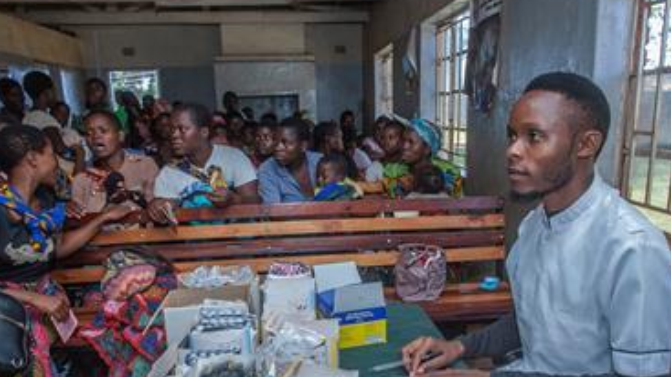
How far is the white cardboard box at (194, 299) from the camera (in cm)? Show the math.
Opposite edges: (164, 323), (251, 285)
True size ~ 29.3 cm
Apparent size = sqrt((251 - 164)**2 + (323 - 285)**2) = 95 px
Focal length ~ 550 px
Depth = focal length * true size / apparent size = 550 * 29.3 / 95 = 169.6 cm
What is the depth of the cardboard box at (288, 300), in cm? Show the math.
Opposite edges: (262, 297), (315, 297)
True size ~ 16.3 cm
Apparent size = 315 - 262 = 53 px
Depth = focal length * true size / apparent size = 550 * 16.3 / 53 = 169.2 cm
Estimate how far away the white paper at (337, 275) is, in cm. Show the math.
Opposite edges: (314, 278), (358, 270)
True size ~ 16.0 cm
Apparent size = sqrt((358 - 314)**2 + (278 - 270)**2) = 45 px
Depth = focal length * true size / apparent size = 550 * 16.0 / 45 = 195.6 cm
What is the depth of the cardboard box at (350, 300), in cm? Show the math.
Opposite edges: (349, 261), (349, 348)
True size ~ 26.7 cm
Apparent size = 348 - 261 = 87 px
Depth = focal length * true size / apparent size = 550 * 26.7 / 87 = 168.8 cm
